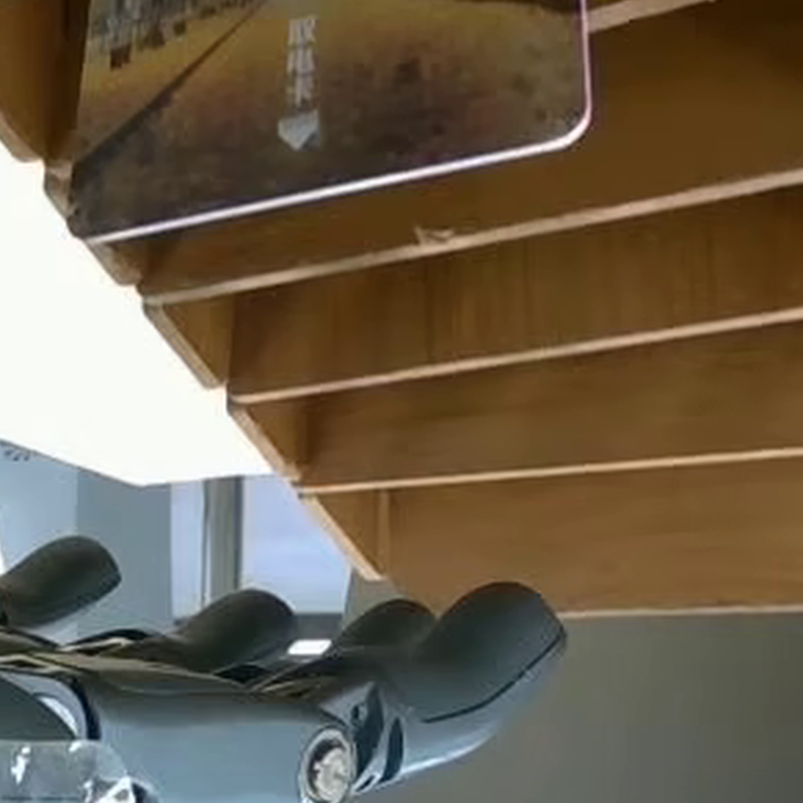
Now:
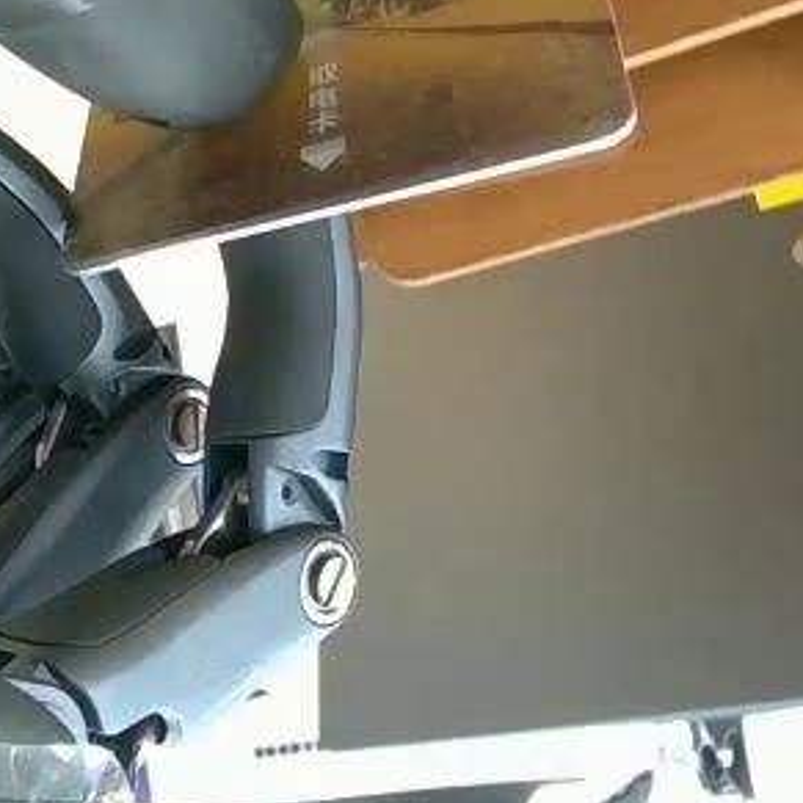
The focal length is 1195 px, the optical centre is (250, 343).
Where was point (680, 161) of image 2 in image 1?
[745, 551]
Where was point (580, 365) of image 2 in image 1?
[617, 676]
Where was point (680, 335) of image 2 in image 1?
[731, 668]
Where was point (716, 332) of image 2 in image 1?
[771, 675]
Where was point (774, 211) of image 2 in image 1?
out of view
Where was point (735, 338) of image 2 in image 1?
[791, 686]
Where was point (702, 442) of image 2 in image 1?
[737, 800]
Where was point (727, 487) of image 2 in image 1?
out of view
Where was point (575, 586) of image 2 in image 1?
out of view
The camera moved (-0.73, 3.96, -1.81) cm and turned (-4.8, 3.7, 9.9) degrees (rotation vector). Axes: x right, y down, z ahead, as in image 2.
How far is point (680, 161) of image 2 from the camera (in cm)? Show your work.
In image 1: (745, 551)
Lens distortion: small
Corrected for the turn = (745, 551) rotated by (4.8, -3.7, -9.9) degrees = (672, 367)
Shift in y = 367 - 161 = 206 px
Pixels from centre = 367 - 343 = 24 px
Depth = (focal length * move down - pixels from centre * move ahead) / shift = (1195 * 3.96 - 24 * (-1.81)) / 206 = (4732.2 - (-43.44)) / 206 = 4775.64 / 206 = 23.2 cm
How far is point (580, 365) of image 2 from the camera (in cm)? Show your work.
In image 1: (617, 676)
Lens distortion: small
Corrected for the turn = (617, 676) rotated by (4.8, -3.7, -9.9) degrees = (570, 507)
Shift in y = 507 - 365 = 142 px
Pixels from centre = 507 - 343 = 164 px
Depth = (focal length * move down - pixels from centre * move ahead) / shift = (1195 * 3.96 - 164 * (-1.81)) / 142 = (4732.2 - (-296.84)) / 142 = 5029.04 / 142 = 35.4 cm
